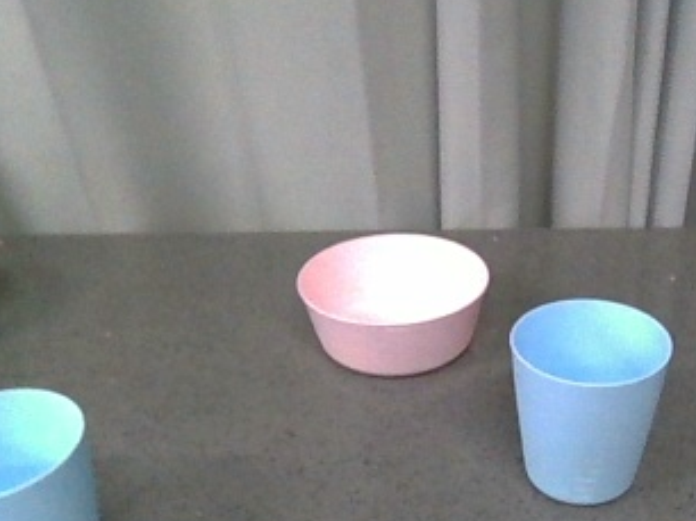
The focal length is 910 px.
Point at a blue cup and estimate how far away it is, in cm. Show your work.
Position in the image: (590, 358)
Endpoints: (549, 495), (603, 300)
Apparent size = sqrt((603 - 549)^2 + (495 - 300)^2) = 202 px
Actual size: about 10.3 cm
Depth = focal length * actual size / apparent size = 910 * 10.3 / 202 = 46.4 cm
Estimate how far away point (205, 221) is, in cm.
76.6
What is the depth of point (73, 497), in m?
0.380
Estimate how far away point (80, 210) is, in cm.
74.0
